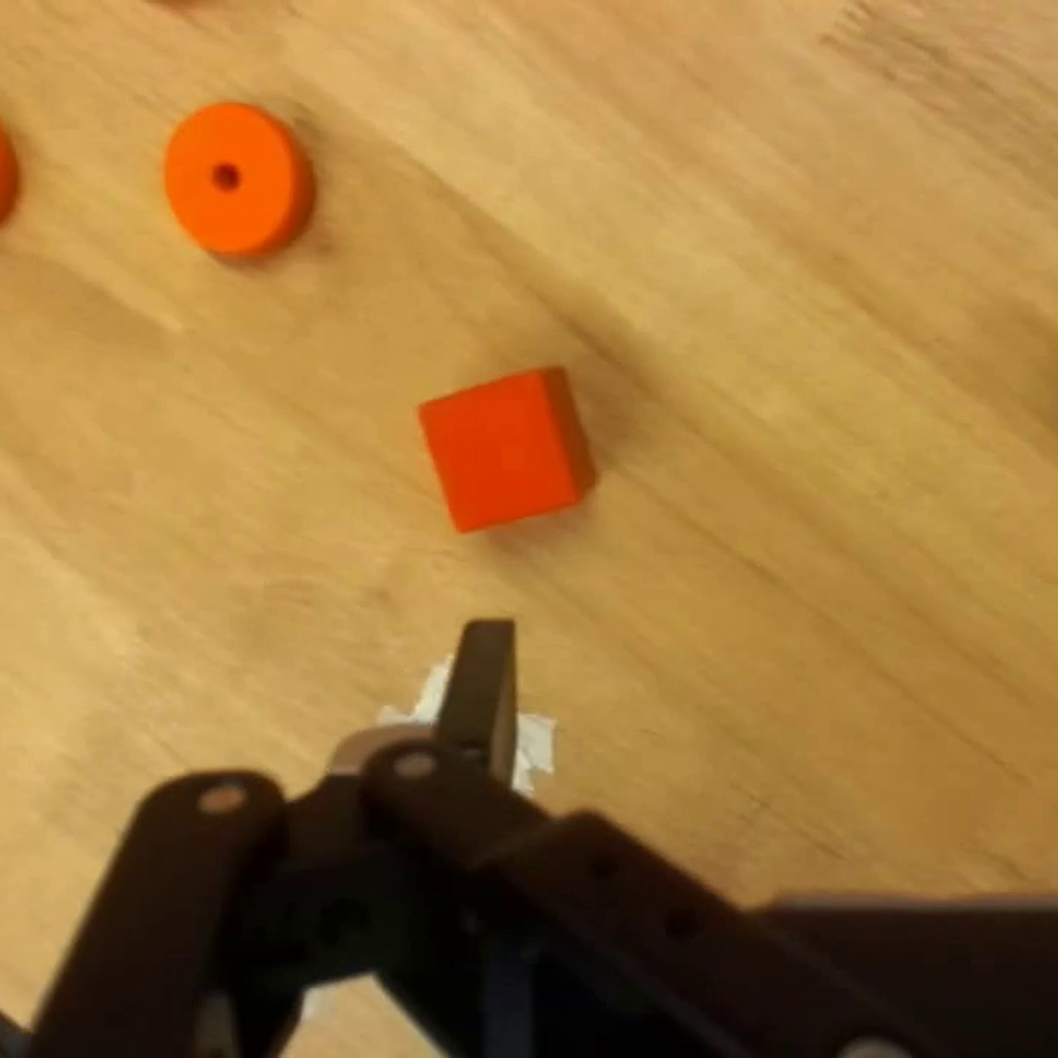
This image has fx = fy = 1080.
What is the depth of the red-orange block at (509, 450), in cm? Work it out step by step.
Actual size ~ 3.3 cm
Edge pixels: (488, 382), (530, 517)
Apparent size = sqrt((530 - 488)**2 + (517 - 382)**2) = 141 px
Depth = focal length * actual size / apparent size = 1080 * 3.3 / 141 = 25.3 cm
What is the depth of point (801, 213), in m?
0.260
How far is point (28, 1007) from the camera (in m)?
0.342
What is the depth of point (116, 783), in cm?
32.1
